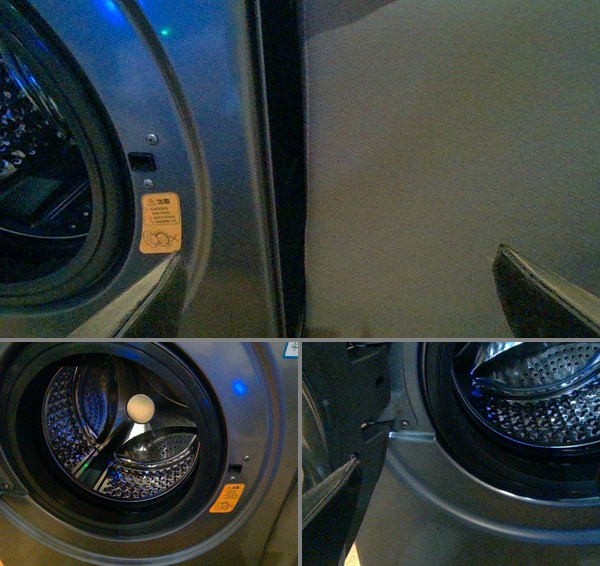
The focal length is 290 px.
In the gripper frame, what is the left/right and up/down move toward the washing machine seen at [436, 492]? Answer in a sentence.
It needs 28 mm to the left and 218 mm down.
how far is the washing machine seen at [436, 492] in front of gripper along the direction its pointing
Tell me briefly.
Estimated 209 mm.
